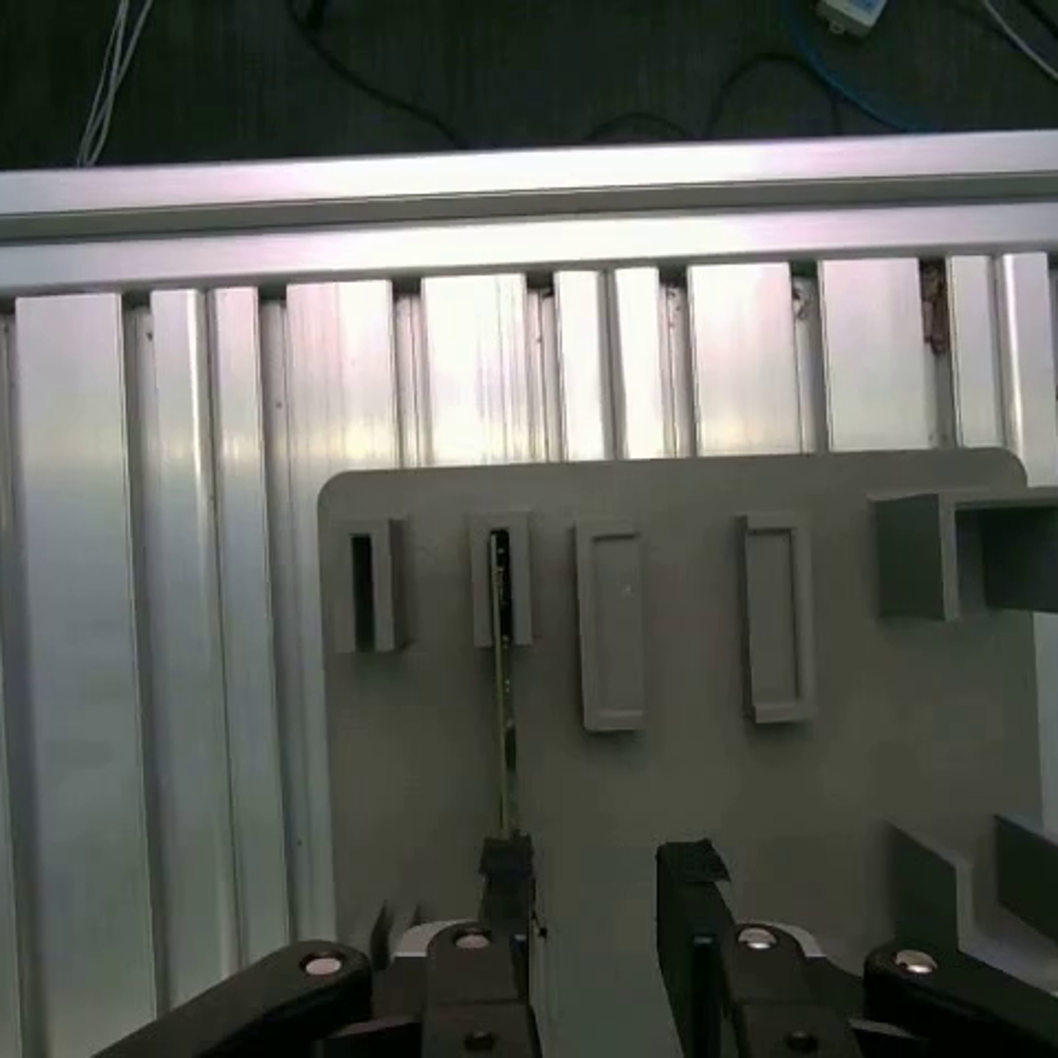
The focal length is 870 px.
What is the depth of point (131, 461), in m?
0.258
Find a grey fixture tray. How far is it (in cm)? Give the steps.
Location: (772, 666)
Edges: (332, 770), (1037, 740)
Size in pixels = sqrt((1037 - 332)**2 + (770 - 740)**2) = 706 px
Real size ~ 20.5 cm
Distance = focal length * real size / size in pixels = 870 * 20.5 / 706 = 25.3 cm
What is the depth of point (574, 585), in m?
0.247
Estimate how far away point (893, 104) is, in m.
1.101
